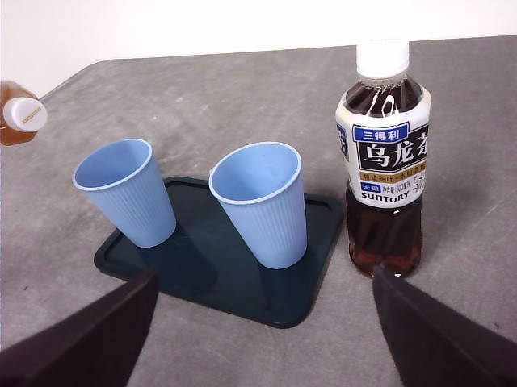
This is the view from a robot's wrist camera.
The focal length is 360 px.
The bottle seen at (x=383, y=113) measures 53 millimeters across.
